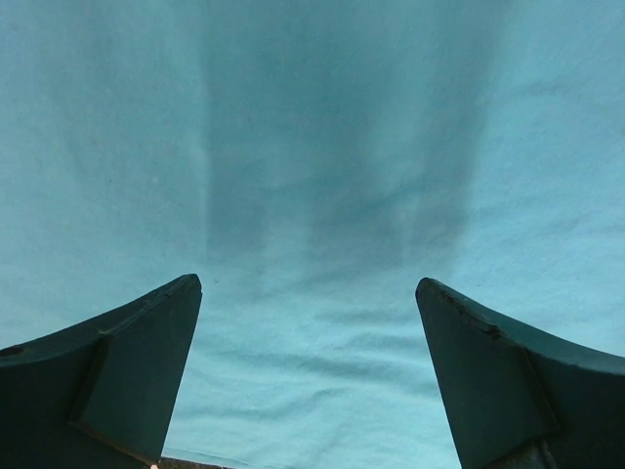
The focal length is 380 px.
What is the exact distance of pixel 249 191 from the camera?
0.496 ft

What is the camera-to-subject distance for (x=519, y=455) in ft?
0.26

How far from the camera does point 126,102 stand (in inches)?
5.35

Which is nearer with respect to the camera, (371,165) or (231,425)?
(371,165)

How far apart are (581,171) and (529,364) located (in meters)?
0.10

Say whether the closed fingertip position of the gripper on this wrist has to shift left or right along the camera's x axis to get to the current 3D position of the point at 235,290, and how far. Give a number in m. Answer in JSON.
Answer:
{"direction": "left", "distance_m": 0.034}

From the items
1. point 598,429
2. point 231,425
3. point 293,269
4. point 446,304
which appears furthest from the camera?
point 231,425

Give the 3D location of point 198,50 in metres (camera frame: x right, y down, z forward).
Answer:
(-0.039, -0.063, 0.127)

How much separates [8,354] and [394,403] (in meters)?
0.18

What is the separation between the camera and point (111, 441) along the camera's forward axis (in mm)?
84

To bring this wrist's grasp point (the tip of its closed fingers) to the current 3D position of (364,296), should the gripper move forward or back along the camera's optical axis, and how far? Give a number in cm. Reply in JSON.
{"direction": "forward", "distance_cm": 2.4}

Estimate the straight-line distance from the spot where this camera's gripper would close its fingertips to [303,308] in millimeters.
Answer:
31

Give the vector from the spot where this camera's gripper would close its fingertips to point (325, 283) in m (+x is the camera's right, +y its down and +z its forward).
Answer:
(0.007, 0.001, 0.021)

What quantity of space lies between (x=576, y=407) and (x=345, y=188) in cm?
10.4

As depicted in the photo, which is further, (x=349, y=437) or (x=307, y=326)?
(x=349, y=437)

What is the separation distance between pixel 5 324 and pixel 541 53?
259 mm

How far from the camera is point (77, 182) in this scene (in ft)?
0.49

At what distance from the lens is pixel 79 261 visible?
0.17m

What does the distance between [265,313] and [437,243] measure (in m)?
0.08

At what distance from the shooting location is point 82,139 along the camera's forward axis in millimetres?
143

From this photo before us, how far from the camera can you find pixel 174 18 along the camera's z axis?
12.3 centimetres

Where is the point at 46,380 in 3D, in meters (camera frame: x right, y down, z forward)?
(-0.045, 0.024, 0.063)

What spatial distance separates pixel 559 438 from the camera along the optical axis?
6.8 centimetres

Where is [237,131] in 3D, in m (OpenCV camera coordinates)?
(-0.028, -0.039, 0.140)

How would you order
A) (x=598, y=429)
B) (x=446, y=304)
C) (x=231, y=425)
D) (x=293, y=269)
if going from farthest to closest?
(x=231, y=425) > (x=293, y=269) > (x=446, y=304) > (x=598, y=429)

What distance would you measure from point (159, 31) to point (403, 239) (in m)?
0.12

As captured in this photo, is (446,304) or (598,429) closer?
(598,429)
